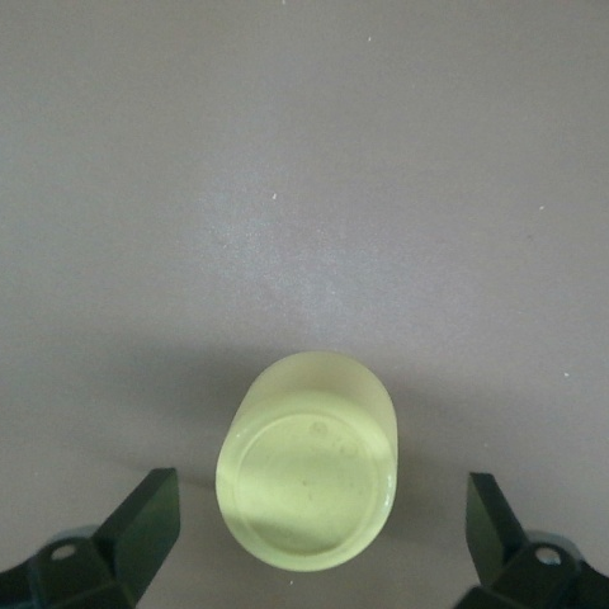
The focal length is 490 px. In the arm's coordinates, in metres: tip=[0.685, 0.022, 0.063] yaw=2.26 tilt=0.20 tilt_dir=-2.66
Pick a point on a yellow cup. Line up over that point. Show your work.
Yellow cup: pixel (307, 476)
Spot straight below the gripper: (327, 485)
Error right in the image ≈ -0.006 m
Error up in the image ≈ 0.007 m
Image right, in the arm's axes = (cos(yaw), sin(yaw)) = (cos(2.26), sin(2.26)) = (-0.636, 0.772)
Image up, in the arm's axes = (-sin(yaw), cos(yaw)) = (-0.772, -0.636)
Move = error right · image right + error up · image up = -0.006 · (-0.636, 0.772) + 0.007 · (-0.772, -0.636) = (-0.002, -0.009) m
Target = tip + move = (0.685, 0.022) + (-0.002, -0.009) = (0.683, 0.013) m
Distance to move = √((-0.002)² + (-0.009)²) = 0.009 m
Lined up before the move (within 0.02 m)? 0.009 < 0.02, so yes
